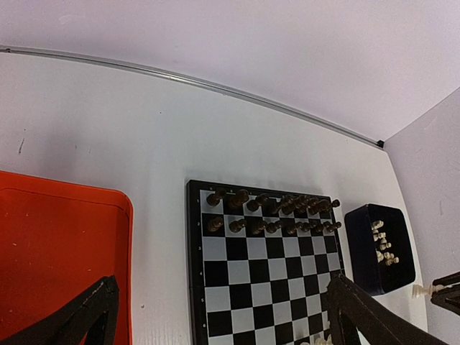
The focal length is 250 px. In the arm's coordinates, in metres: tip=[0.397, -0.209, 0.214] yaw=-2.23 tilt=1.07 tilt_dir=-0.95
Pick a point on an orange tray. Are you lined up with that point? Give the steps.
Orange tray: pixel (66, 233)
Spot straight below the gripper: (142, 295)
Offset right in the picture ≈ -0.099 m
Offset up in the picture ≈ 0.056 m
Picture right, in the arm's axes = (cos(yaw), sin(yaw)) = (cos(-2.23), sin(-2.23)) = (-0.612, -0.790)
Picture up, in the arm's axes = (-sin(yaw), cos(yaw)) = (0.790, -0.612)
Move = offset right × picture right + offset up × picture up = -0.099 × (-0.612, -0.790) + 0.056 × (0.790, -0.612) = (0.105, 0.044) m
Goal = tip + move = (0.397, -0.209) + (0.105, 0.044) = (0.502, -0.165) m
Length of the move = √(0.105² + 0.044²) = 0.114 m
Lined up (within 0.02 m)? 0.114 ≥ 0.02, so no
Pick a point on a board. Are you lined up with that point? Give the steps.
Board: pixel (259, 285)
Spot straight below the gripper: (142, 295)
Offset right in the picture ≈ 0.149 m
Offset up in the picture ≈ 0.020 m
Picture right, in the arm's axes = (cos(yaw), sin(yaw)) = (cos(-2.23), sin(-2.23)) = (-0.612, -0.790)
Picture up, in the arm's axes = (-sin(yaw), cos(yaw)) = (0.790, -0.612)
Move = offset right × picture right + offset up × picture up = 0.149 × (-0.612, -0.790) + 0.020 × (0.790, -0.612) = (-0.075, -0.130) m
Goal = tip + move = (0.397, -0.209) + (-0.075, -0.130) = (0.322, -0.339) m
Length of the move = √((-0.075)² + (-0.130)²) = 0.150 m
Lined up (within 0.02 m)? 0.150 ≥ 0.02, so no
